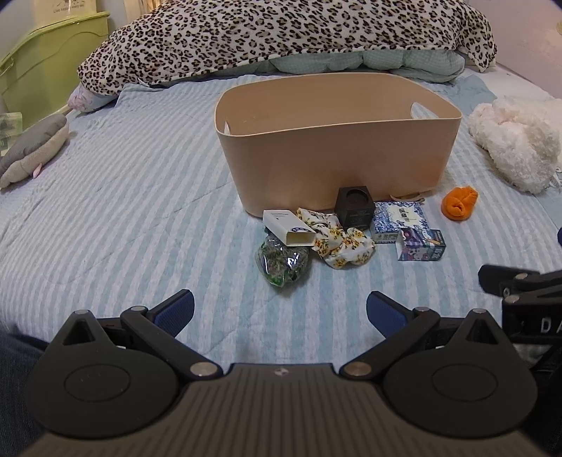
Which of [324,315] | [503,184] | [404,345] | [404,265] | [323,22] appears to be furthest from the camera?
[323,22]

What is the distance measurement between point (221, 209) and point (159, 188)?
0.13 metres

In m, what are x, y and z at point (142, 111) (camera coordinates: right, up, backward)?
(-0.402, 0.339, -0.626)

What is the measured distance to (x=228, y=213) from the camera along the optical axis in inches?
12.47

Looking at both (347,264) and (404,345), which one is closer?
(404,345)

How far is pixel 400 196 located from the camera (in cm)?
31.0

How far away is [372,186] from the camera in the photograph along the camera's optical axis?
282 mm

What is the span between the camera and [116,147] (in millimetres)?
479

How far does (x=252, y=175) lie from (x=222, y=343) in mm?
162

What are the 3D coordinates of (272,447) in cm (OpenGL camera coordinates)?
(-0.2, -4.1, -3.6)

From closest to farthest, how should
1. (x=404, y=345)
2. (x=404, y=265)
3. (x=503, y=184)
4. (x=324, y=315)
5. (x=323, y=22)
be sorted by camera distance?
1. (x=404, y=345)
2. (x=324, y=315)
3. (x=404, y=265)
4. (x=503, y=184)
5. (x=323, y=22)

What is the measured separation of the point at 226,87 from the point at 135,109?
0.29 metres

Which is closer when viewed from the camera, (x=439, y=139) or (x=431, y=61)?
(x=439, y=139)

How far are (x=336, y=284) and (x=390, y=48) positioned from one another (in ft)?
2.48

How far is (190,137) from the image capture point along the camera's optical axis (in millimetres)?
463

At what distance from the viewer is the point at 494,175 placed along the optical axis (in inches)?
13.05

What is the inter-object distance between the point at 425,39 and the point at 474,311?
855mm

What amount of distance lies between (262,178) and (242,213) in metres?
0.07

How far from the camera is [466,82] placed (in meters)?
0.60

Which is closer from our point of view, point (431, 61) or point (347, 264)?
point (347, 264)

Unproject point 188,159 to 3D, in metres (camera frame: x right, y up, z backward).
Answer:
(-0.157, 0.117, -0.411)

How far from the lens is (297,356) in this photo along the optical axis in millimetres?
205

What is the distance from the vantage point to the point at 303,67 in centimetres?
72.0
